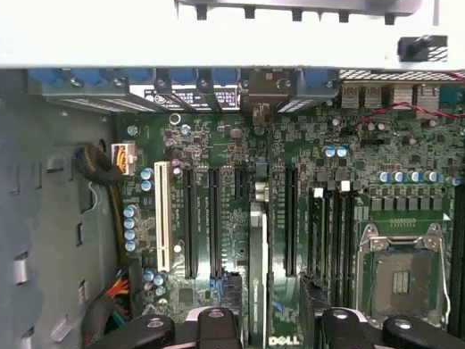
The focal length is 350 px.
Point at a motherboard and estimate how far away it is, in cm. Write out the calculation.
Position in the image: (285, 215)
Edges: (125, 247), (456, 222)
Apparent size = sqrt((456 - 125)^2 + (247 - 222)^2) = 332 px
Physical size: about 27.6 cm
Depth = focal length * physical size / apparent size = 350 * 27.6 / 332 = 29.1 cm
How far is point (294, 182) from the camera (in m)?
0.279
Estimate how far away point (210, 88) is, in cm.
17.1
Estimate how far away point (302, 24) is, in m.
0.129
